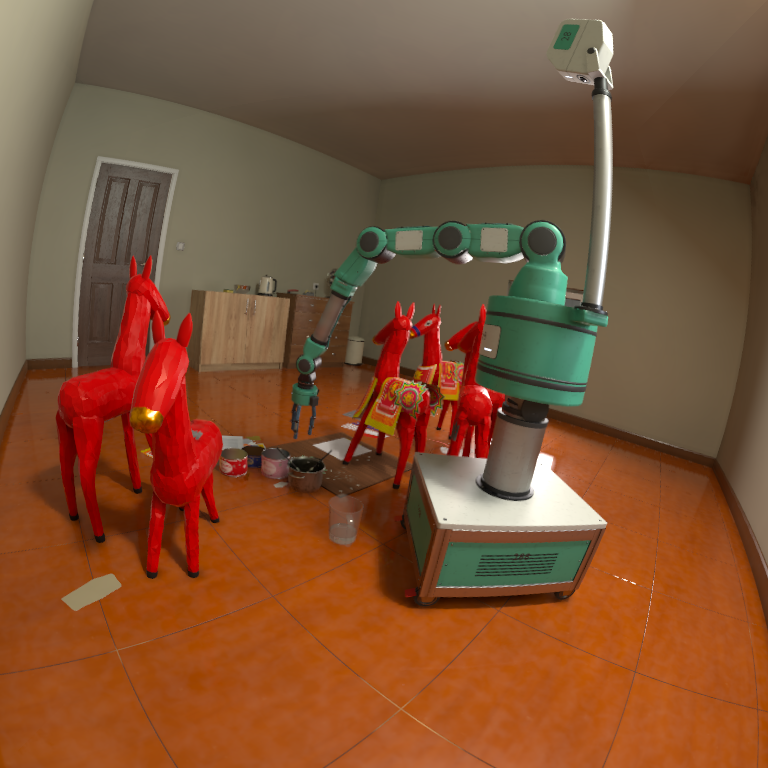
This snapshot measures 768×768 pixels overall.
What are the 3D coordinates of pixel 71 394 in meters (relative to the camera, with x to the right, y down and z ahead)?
(-0.909, 0.031, 0.815)

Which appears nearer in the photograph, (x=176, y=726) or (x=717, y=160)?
(x=176, y=726)

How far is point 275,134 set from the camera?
3614 mm

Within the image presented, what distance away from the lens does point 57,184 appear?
82.70 inches

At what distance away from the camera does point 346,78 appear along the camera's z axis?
7.850 ft

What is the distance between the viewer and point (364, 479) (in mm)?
1745

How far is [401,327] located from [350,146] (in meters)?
3.446

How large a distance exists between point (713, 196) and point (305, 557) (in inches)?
170.82

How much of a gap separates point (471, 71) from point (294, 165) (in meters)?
2.595

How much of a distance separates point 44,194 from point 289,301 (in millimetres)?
2892

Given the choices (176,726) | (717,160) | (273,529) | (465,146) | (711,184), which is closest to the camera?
(176,726)

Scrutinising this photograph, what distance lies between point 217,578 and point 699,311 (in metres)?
4.001

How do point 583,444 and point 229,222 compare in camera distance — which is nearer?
point 583,444

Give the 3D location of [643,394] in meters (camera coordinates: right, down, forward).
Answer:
(2.505, 0.101, 2.988)

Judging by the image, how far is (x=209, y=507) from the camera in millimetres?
1160

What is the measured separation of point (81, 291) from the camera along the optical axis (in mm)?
2610

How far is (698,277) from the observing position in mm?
2514

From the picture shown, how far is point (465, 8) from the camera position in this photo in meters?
1.379

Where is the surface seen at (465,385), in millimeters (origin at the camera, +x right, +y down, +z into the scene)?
(392, 7, 1762)

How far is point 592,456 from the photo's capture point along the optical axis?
2540mm

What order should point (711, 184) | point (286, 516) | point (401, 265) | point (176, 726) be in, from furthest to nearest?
1. point (401, 265)
2. point (711, 184)
3. point (286, 516)
4. point (176, 726)

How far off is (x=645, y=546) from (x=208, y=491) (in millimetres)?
1854

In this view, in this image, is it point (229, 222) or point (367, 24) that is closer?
point (367, 24)
